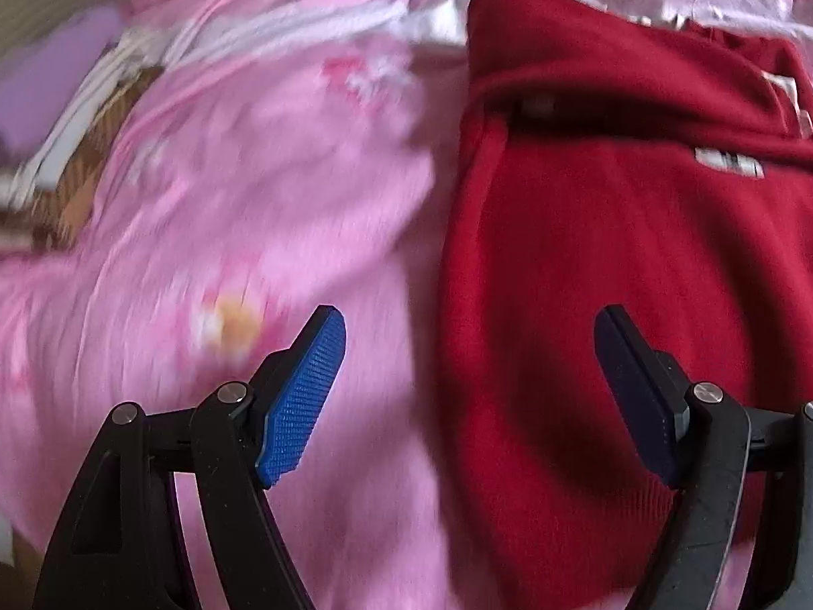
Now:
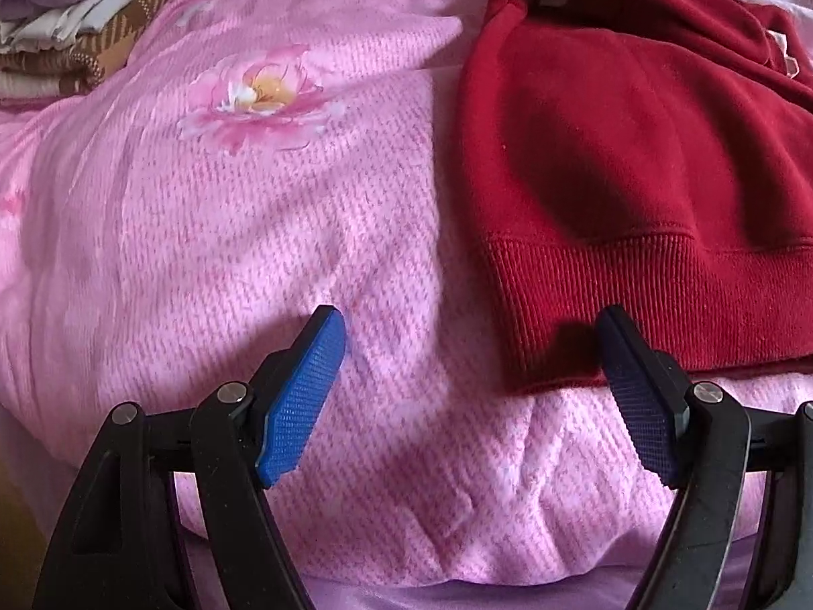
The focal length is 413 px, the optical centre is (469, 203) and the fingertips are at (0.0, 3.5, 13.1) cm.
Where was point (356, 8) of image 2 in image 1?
[311, 158]
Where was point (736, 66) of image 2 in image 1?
[745, 150]
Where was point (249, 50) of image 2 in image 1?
[201, 259]
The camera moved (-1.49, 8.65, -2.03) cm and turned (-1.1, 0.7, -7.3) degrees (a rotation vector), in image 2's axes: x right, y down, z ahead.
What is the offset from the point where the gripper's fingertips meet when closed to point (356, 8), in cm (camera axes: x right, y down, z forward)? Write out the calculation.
In image 1: (311, 158)
Lens distortion: too large to triangulate
Estimated depth ≈ 24.6 cm
Right of the camera ≈ -7.5 cm
Down from the camera ≈ -13.0 cm
From the fingertips = (right, down, depth) − fingertips = (-7.5, -13.0, 24.6) − (0.0, 3.5, 13.1) = (-7.5, -16.5, 11.5) cm
Is that point where the fingertips would close? no
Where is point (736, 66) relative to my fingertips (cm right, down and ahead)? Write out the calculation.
In image 1: (745, 150)
Lens distortion: too large to triangulate
Estimated depth ≈ 24.2 cm
Right of the camera ≈ 19.5 cm
Down from the camera ≈ -10.0 cm
From the fingertips = (right, down, depth) − fingertips = (19.5, -10.0, 24.2) − (0.0, 3.5, 13.1) = (19.5, -13.5, 11.1) cm
Is that point where the fingertips would close? no
